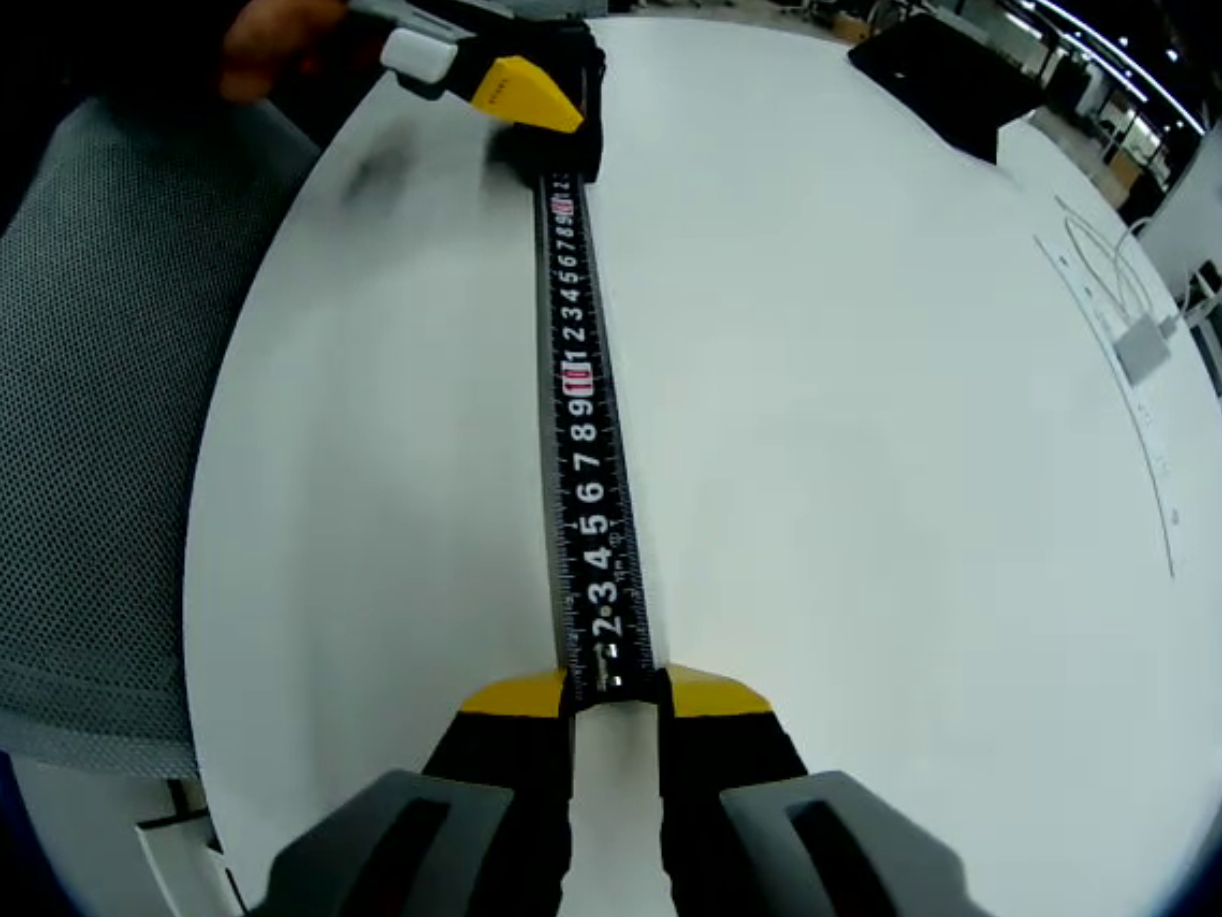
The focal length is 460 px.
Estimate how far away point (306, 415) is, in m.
0.16
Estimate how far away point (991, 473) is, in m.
0.15
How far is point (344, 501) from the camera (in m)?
0.15
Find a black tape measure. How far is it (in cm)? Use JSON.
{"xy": [595, 568], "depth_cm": 12.4}
